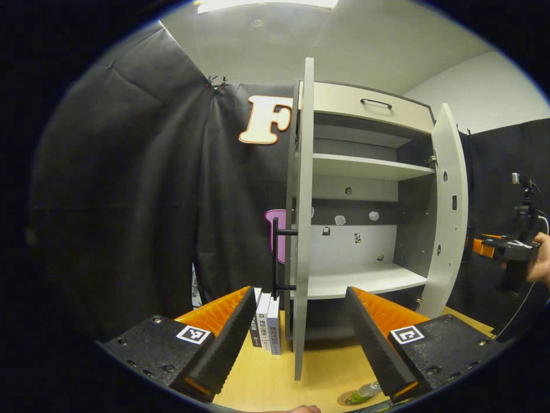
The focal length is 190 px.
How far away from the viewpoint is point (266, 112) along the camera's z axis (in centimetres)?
78.3

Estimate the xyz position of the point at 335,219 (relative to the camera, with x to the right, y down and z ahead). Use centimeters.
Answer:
(23.3, 5.8, 68.4)

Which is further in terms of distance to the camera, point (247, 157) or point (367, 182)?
point (247, 157)

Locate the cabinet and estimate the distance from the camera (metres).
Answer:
(366, 228), 0.680 metres

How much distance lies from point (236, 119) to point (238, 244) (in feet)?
2.149

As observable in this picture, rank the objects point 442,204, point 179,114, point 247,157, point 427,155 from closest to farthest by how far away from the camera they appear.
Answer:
point 442,204 < point 427,155 < point 179,114 < point 247,157

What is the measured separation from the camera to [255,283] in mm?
799

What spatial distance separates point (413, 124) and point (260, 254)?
0.845m

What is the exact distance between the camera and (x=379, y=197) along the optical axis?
0.676 meters

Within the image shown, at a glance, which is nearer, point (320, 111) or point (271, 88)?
point (320, 111)

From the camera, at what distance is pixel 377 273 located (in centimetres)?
57.4

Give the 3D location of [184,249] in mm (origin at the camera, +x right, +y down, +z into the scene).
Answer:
(-343, 176, 620)

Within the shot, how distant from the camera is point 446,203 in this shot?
37.3cm

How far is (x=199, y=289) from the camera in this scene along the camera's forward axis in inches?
27.80

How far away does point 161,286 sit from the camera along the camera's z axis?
0.475 m

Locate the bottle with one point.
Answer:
(363,393)

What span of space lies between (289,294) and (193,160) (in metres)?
0.655

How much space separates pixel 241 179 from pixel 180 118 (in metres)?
0.402

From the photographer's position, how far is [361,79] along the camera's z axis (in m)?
1.504
